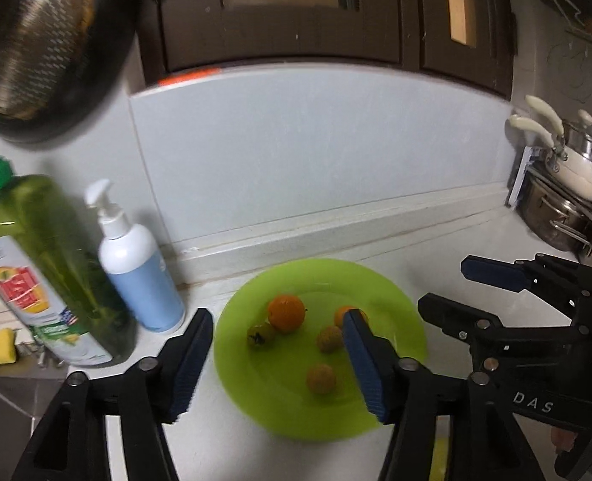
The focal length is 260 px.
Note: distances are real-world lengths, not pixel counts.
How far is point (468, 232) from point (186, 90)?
1.633ft

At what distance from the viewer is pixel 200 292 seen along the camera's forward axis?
12.69 inches

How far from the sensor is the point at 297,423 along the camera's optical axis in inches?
7.22

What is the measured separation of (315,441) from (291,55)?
1.402 feet

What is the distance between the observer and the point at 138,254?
0.202 m

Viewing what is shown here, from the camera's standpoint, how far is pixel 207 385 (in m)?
0.223

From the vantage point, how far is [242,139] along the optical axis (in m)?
0.262

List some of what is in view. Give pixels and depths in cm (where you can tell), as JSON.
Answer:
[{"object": "lime green plate", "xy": [400, 320], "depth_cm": 26.6}, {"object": "white-and-blue pump bottle", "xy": [136, 273], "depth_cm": 20.3}, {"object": "strainer", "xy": [26, 43]}, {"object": "green dish-soap bottle", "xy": [47, 273]}]

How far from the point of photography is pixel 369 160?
0.330 metres

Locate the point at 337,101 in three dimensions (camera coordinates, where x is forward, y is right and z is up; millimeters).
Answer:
(269, 49, 159)

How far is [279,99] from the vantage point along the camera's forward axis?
249mm

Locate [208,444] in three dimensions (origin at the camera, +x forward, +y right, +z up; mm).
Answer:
(173, -75, -185)

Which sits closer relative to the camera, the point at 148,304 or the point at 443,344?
the point at 148,304

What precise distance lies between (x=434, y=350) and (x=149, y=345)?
1.075 feet

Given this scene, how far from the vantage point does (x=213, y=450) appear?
0.169 metres

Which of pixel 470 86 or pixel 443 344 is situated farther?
pixel 470 86

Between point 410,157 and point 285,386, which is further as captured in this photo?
point 410,157

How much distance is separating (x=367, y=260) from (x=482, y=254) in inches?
8.62
